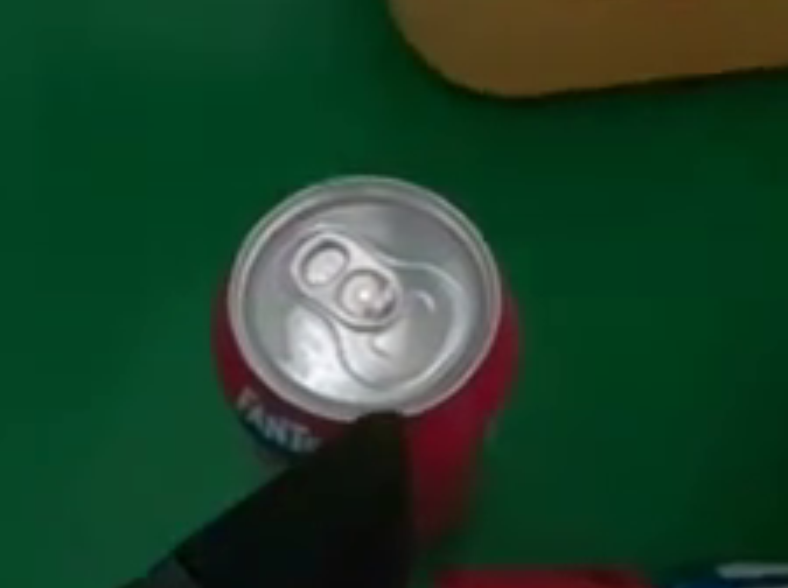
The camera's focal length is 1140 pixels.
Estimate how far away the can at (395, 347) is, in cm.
23.1
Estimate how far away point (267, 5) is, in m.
0.406
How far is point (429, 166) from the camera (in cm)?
38.4
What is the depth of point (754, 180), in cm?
39.5
